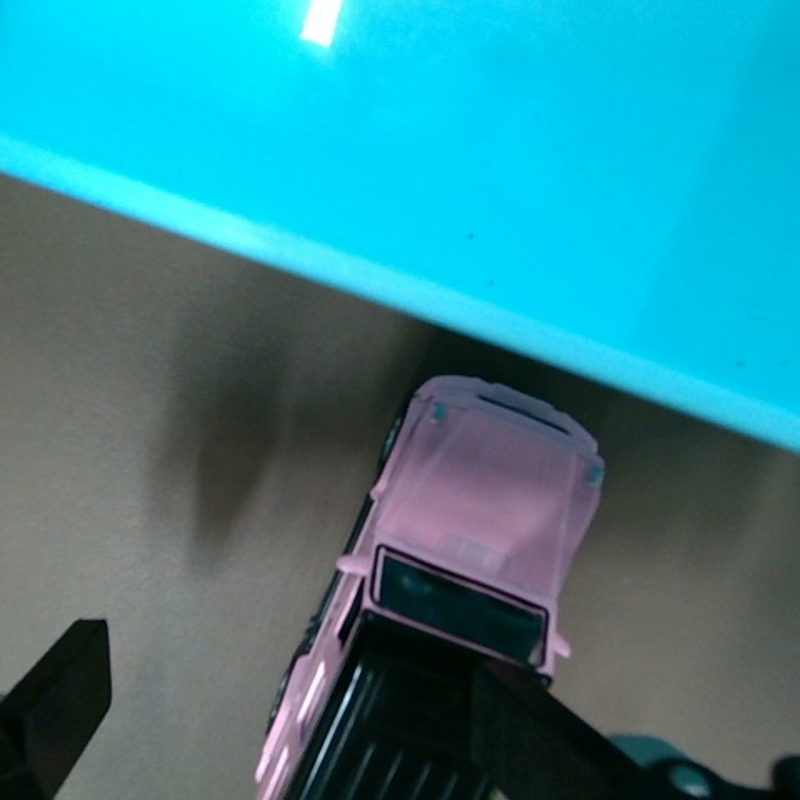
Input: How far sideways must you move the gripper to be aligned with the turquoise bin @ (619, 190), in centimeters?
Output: 8.2 cm right
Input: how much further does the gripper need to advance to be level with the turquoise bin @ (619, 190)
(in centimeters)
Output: 1.7 cm
